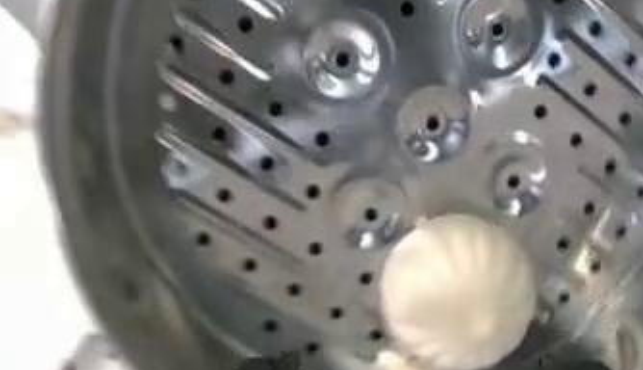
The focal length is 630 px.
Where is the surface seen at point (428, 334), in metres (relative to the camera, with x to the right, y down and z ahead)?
(0.049, 0.067, 0.279)

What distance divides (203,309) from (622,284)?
21.4 cm

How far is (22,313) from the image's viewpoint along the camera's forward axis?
17.18 inches

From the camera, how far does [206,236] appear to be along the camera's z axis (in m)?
0.300

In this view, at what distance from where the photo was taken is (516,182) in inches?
11.91

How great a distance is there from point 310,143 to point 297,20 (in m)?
0.054

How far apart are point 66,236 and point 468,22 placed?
0.615ft

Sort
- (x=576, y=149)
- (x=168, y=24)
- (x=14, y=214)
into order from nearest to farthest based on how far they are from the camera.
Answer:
(x=14, y=214) → (x=168, y=24) → (x=576, y=149)

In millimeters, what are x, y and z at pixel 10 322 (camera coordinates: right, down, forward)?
(-205, 92, 438)

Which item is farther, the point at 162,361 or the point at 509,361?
the point at 509,361

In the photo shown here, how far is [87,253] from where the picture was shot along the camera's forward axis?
0.229 meters

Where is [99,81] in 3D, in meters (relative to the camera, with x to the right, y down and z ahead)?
(-0.082, -0.038, 0.246)

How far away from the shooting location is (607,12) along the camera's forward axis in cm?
28.5

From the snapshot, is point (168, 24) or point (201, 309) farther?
point (201, 309)

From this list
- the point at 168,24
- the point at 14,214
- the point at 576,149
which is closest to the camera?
the point at 14,214

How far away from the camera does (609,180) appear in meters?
0.306

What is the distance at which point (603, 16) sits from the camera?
286 mm

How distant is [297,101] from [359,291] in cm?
9.8

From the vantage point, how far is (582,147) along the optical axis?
300mm

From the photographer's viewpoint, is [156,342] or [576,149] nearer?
[156,342]

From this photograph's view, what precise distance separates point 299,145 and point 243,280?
0.232 ft

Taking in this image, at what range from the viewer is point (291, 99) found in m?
0.285

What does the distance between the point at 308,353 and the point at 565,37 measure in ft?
0.650
